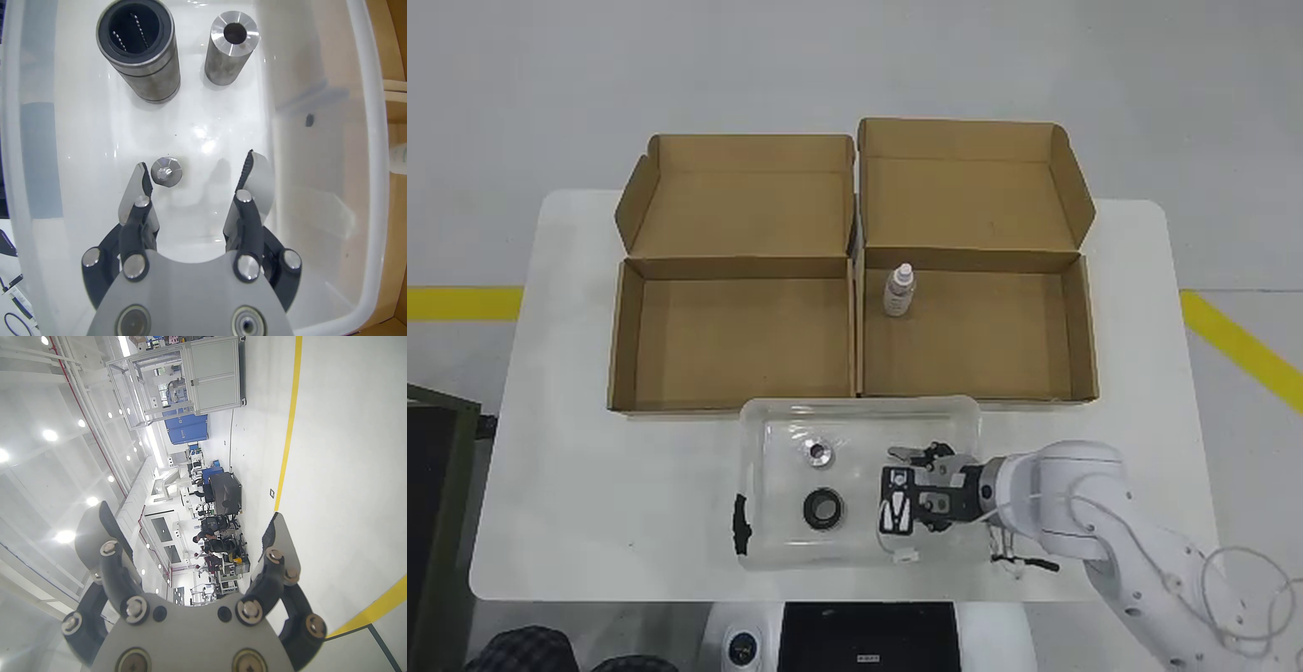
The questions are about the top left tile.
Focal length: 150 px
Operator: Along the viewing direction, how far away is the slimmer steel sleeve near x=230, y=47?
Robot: 112 millimetres
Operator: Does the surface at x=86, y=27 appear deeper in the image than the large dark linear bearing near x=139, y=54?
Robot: yes
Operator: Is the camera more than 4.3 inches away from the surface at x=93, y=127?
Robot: yes
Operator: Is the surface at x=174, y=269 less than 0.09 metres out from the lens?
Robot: yes
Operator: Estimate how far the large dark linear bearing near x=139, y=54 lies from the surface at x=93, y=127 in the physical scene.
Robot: 106 millimetres
